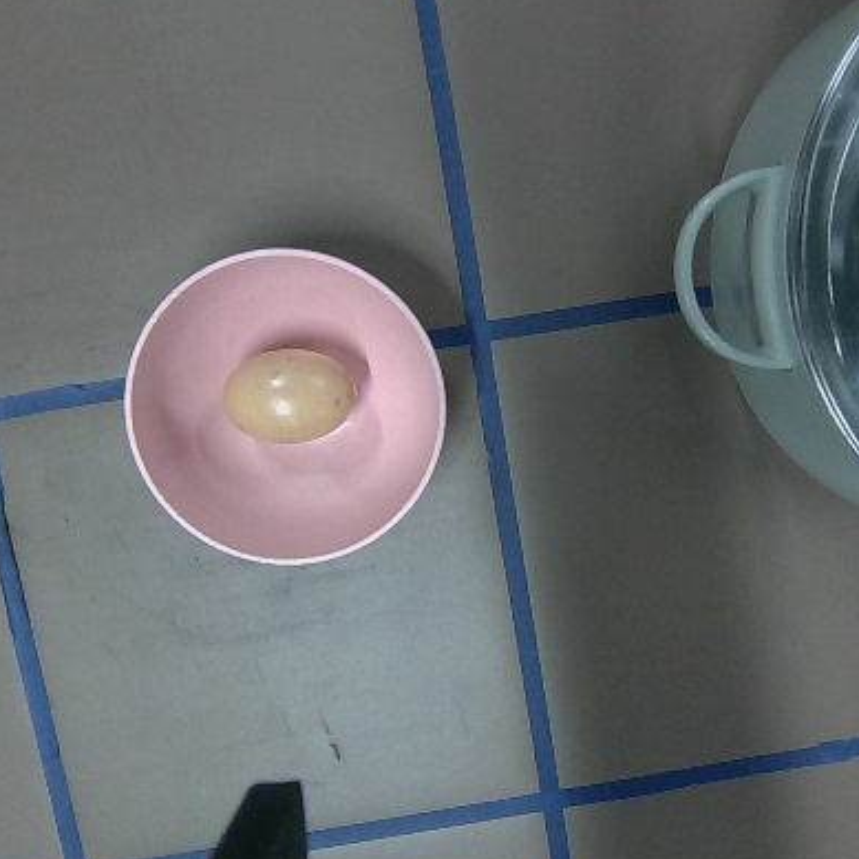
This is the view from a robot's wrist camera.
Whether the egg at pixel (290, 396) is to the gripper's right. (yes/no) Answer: No
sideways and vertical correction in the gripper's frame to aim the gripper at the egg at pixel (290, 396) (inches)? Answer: Left: 4.5 inches / up: 1.7 inches
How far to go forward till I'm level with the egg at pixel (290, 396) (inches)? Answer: Approx. 11.2 inches
